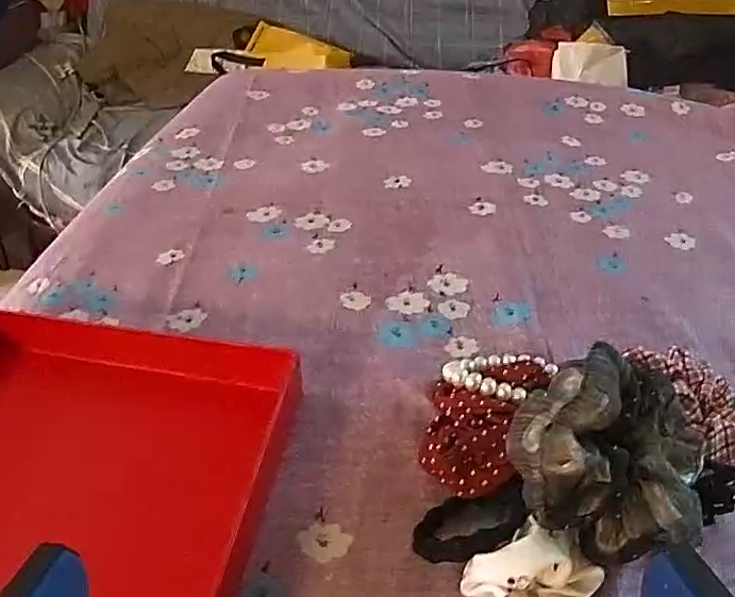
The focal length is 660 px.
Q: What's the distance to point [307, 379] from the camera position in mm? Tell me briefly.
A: It's roughly 389mm from the lens.
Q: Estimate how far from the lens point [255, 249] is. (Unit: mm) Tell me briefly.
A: Approximately 494mm.
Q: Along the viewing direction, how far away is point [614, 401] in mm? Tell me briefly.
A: Maybe 257mm.
